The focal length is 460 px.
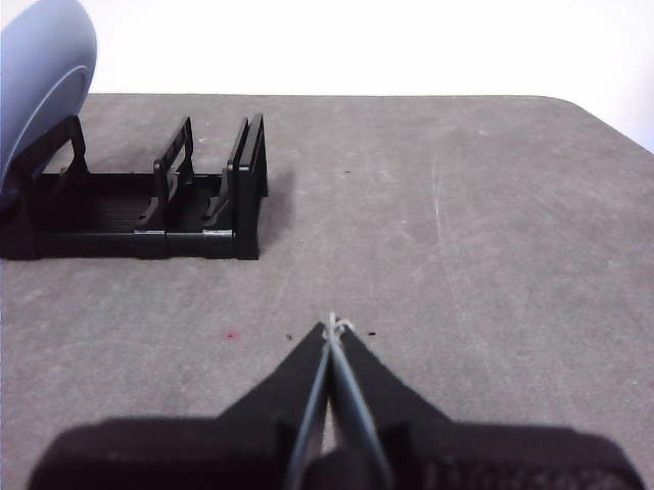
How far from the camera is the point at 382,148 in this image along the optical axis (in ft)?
1.820

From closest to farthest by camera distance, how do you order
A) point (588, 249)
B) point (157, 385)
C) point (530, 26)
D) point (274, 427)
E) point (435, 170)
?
point (274, 427) < point (157, 385) < point (588, 249) < point (435, 170) < point (530, 26)

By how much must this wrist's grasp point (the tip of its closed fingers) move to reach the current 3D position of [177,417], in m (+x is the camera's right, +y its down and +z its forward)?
(-0.082, 0.065, 0.108)

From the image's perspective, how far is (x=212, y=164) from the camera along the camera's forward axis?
507 mm

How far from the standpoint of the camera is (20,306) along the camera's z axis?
30.7cm

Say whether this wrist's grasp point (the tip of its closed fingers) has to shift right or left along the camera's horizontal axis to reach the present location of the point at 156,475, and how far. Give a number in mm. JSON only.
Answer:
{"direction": "left", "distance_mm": 20}

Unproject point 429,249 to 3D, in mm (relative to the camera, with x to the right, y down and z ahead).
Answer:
(78, 5, 378)

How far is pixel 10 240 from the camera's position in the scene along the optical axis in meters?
0.341

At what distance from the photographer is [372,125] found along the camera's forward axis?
2.044 ft

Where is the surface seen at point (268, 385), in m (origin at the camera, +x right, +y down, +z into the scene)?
(-0.013, 0.028, 0.090)

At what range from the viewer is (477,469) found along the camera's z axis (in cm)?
5.3

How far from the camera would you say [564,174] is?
506mm

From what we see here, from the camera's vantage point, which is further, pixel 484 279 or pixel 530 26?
pixel 530 26

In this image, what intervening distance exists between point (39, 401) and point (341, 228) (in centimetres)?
24.6

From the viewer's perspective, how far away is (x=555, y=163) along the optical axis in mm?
527

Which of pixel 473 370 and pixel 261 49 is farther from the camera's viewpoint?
pixel 261 49

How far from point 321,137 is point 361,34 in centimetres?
22.1

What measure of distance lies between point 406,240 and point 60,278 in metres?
0.265

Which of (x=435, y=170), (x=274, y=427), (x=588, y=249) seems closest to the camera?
(x=274, y=427)

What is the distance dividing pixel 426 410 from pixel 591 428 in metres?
0.209

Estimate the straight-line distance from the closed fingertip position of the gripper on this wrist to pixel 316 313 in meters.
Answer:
0.179

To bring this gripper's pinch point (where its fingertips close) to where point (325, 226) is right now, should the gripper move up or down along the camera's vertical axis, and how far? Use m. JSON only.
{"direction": "up", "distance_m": 0.041}

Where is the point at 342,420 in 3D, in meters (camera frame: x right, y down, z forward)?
(0.002, 0.039, 0.102)

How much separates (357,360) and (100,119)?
625 millimetres

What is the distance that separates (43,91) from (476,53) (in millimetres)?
617

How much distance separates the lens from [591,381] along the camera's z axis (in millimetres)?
269

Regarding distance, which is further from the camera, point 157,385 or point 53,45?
point 53,45
